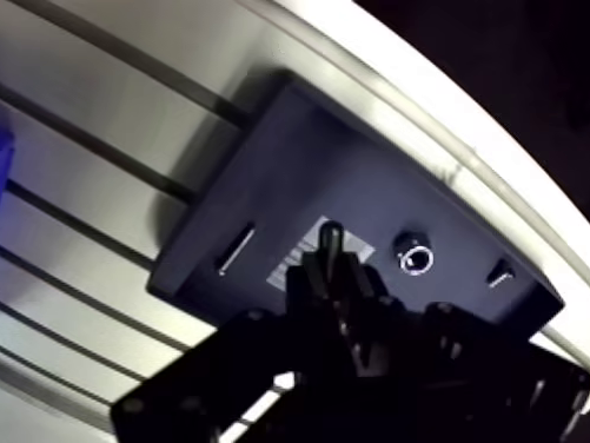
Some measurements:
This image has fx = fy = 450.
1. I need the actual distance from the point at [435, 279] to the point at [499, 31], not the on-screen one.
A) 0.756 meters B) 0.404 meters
A)
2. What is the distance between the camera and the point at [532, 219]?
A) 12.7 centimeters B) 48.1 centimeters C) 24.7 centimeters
C)
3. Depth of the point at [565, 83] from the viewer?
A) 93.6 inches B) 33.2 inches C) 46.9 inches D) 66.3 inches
B)
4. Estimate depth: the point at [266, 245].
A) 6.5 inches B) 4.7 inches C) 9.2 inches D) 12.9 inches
C)
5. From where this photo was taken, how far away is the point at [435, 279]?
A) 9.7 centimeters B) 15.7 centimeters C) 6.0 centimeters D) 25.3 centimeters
D)
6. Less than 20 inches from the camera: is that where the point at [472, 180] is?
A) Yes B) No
A)
